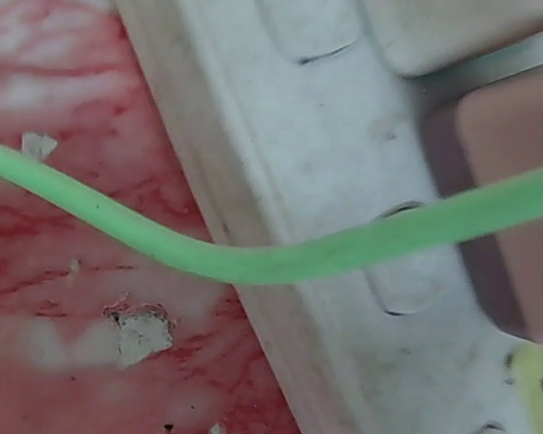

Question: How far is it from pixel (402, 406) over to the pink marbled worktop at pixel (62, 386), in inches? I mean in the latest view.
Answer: About 2 inches

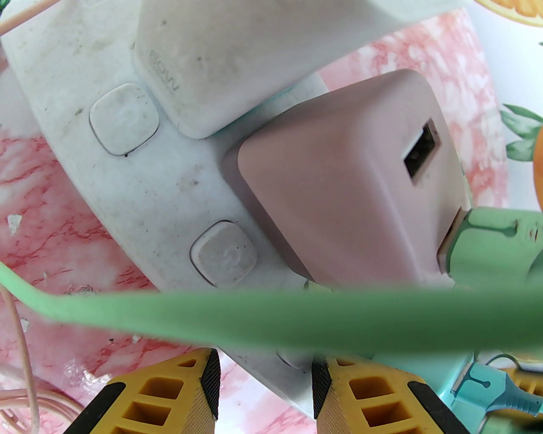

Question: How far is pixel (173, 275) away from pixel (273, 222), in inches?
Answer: About 1 inch

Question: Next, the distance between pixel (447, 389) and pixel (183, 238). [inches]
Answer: About 4 inches

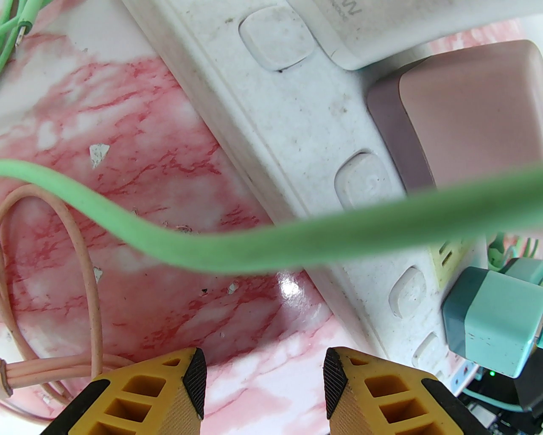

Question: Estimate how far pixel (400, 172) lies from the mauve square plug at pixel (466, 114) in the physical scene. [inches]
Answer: About 1 inch

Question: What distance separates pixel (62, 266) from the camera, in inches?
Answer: About 3 inches

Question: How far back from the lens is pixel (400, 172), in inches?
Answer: About 3 inches

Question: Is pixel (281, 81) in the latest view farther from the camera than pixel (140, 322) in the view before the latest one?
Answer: No

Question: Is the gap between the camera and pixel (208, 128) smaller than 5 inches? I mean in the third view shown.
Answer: Yes

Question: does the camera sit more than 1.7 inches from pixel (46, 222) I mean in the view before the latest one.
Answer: Yes

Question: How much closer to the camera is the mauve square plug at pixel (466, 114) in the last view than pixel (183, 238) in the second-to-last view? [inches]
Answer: 1 inch

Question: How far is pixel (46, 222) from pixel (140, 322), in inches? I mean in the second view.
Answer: About 2 inches

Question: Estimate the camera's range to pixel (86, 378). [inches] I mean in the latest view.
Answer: About 3 inches

